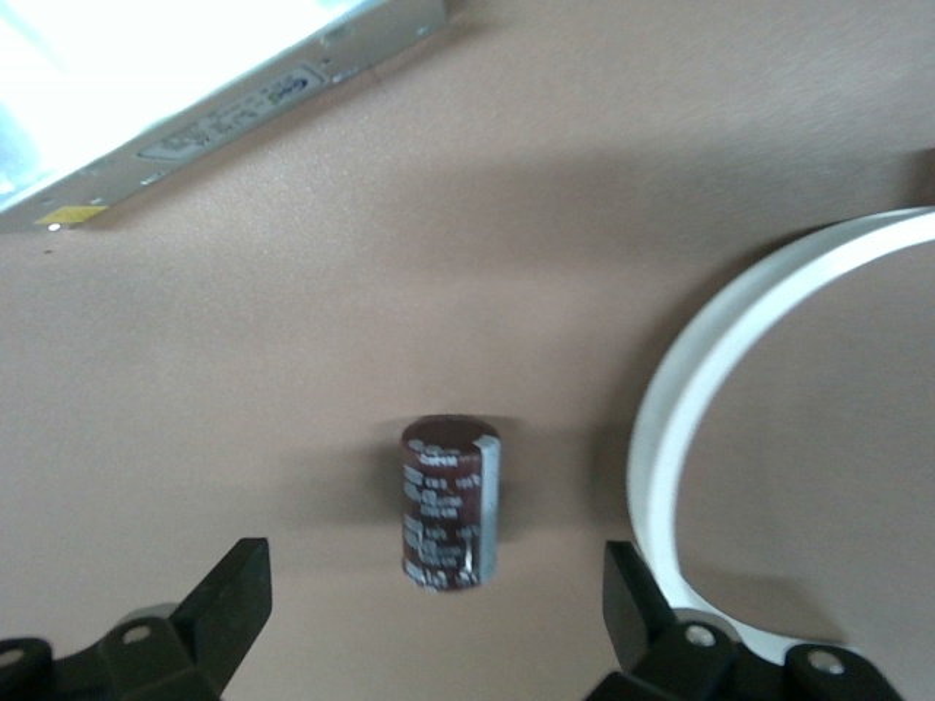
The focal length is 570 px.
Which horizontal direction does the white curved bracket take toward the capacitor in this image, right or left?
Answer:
left
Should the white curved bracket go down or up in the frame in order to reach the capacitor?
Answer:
down
